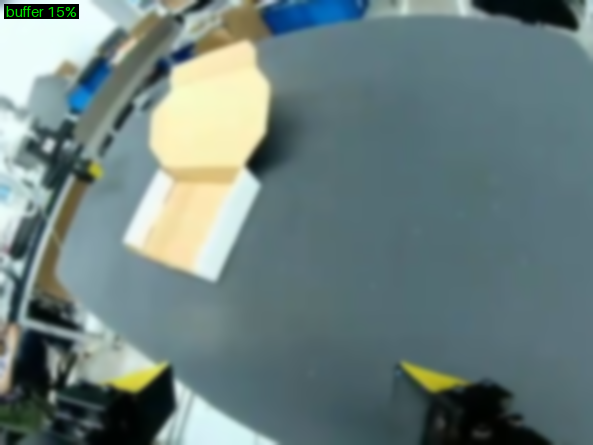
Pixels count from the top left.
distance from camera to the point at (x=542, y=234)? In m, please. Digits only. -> 0.214
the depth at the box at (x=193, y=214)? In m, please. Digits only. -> 0.430
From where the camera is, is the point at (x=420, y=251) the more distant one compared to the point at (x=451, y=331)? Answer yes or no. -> yes
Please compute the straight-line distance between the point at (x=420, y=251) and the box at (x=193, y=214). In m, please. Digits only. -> 0.319
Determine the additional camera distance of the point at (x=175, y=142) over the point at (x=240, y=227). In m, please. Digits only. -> 0.069
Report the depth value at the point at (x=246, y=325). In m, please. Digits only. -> 0.306
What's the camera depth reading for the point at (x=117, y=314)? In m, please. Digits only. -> 0.418
